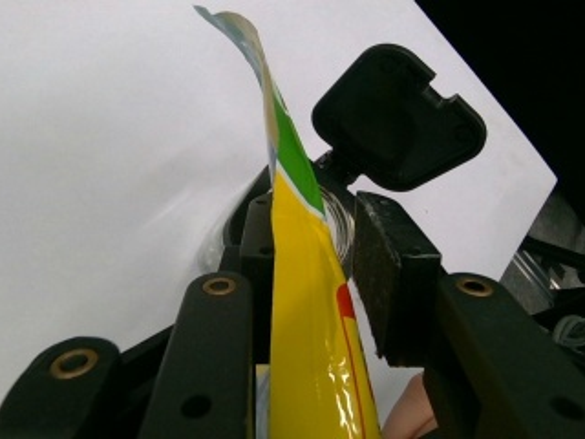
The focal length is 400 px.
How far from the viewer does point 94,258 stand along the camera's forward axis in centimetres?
24.5

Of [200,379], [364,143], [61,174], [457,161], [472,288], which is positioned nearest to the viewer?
[200,379]

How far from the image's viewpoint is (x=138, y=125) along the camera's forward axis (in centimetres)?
27.9

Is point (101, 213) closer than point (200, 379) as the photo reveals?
No

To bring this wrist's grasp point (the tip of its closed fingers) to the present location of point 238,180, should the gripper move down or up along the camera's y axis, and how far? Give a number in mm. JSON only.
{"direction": "up", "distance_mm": 32}

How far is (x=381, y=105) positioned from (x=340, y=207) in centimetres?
6.1

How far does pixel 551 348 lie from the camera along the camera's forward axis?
2.37 inches

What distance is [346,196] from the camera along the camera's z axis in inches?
9.30

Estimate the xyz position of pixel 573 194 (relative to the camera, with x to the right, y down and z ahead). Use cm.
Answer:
(90.6, -8.0, 129.7)

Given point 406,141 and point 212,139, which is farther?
point 212,139

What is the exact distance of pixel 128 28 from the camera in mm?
295

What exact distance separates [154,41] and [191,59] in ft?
0.098

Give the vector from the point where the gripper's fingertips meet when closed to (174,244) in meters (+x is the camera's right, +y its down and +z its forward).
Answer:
(-0.087, 0.015, 0.157)

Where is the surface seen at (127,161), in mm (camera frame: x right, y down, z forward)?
(-114, -40, 269)

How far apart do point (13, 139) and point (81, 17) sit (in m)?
0.107

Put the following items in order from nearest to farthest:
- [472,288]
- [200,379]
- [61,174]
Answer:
[200,379] → [472,288] → [61,174]

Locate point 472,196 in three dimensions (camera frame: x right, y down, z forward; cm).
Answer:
(18.2, -2.3, 40.7)

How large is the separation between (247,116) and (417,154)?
0.523 ft

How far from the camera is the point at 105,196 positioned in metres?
0.257

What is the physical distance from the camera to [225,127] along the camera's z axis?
30.9 cm

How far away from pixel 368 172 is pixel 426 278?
6.35 inches

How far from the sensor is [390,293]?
0.081 meters

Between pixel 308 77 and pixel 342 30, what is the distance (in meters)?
0.076

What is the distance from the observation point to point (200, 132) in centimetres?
29.9

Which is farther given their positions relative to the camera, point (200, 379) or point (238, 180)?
point (238, 180)

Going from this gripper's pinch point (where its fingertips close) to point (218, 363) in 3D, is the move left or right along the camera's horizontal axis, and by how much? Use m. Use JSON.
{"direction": "left", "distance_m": 0.017}

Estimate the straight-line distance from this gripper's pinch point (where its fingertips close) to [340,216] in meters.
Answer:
0.116
